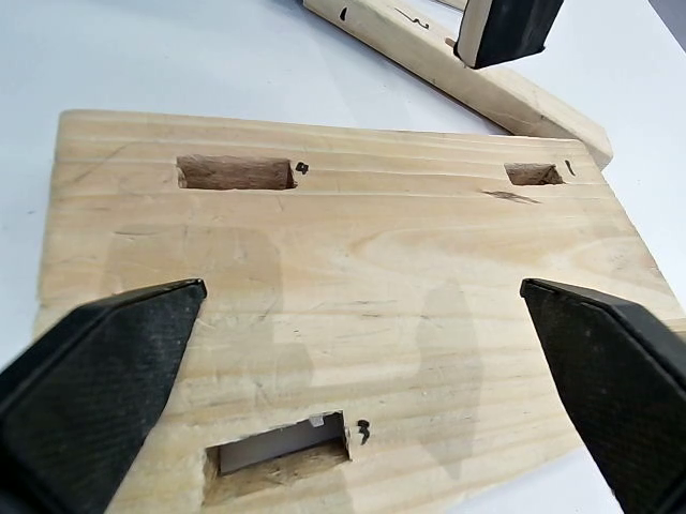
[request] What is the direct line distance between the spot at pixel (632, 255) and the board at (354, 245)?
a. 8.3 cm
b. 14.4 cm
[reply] b. 14.4 cm
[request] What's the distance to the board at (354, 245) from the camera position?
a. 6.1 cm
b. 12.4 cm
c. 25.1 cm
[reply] b. 12.4 cm
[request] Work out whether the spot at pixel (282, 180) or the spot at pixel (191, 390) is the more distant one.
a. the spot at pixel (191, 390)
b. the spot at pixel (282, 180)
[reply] b. the spot at pixel (282, 180)
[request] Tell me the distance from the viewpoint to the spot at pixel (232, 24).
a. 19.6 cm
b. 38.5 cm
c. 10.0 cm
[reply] a. 19.6 cm
